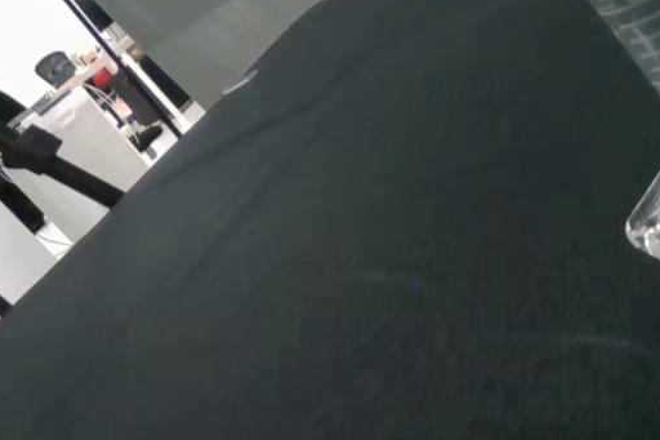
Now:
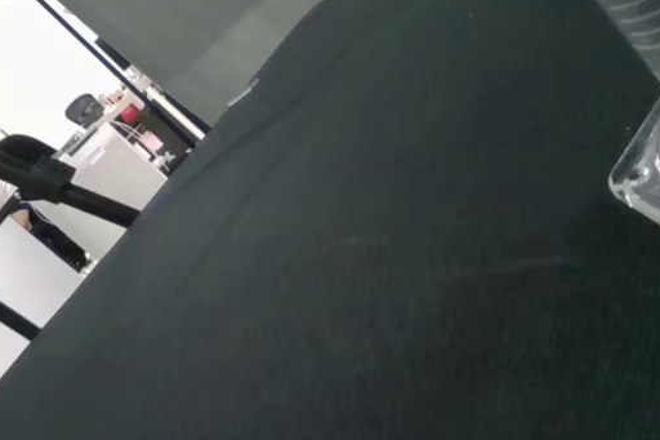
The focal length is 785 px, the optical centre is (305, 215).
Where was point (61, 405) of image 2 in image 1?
[42, 396]
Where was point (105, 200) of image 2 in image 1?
[87, 176]
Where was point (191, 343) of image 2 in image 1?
[194, 355]
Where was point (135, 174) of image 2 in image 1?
[105, 142]
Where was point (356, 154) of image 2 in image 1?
[377, 178]
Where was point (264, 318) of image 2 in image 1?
[280, 342]
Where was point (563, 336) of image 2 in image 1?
[633, 430]
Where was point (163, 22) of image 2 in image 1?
out of view
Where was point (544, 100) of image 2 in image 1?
[594, 161]
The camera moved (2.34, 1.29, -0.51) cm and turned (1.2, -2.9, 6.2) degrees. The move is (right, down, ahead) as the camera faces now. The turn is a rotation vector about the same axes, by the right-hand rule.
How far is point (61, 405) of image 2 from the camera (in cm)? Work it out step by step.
Same point in image 1: (42, 396)
Lens distortion: small
Corrected for the turn = (42, 396) rotated by (-1.2, 2.9, -6.2) degrees = (106, 436)
Parallax in x = 106 − 61 = 45 px
Pixels from centre = 106 − 305 = -199 px
Depth = (focal length × move right − pixels from centre × move ahead) / parallax = (785 × 2.34 − (-199) × (-0.51)) / 45 = (1836.9 − 101.49) / 45 = 1735.41 / 45 = 38.6 cm
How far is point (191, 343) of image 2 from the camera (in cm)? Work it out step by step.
Same point in image 1: (194, 355)
Lens distortion: small
Corrected for the turn = (194, 355) rotated by (-1.2, 2.9, -6.2) degrees = (250, 380)
Parallax in x = 250 − 191 = 59 px
Pixels from centre = 250 − 305 = -55 px
Depth = (focal length × move right − pixels from centre × move ahead) / parallax = (785 × 2.34 − (-55) × (-0.51)) / 59 = (1836.9 − 28.05) / 59 = 1808.85 / 59 = 30.7 cm
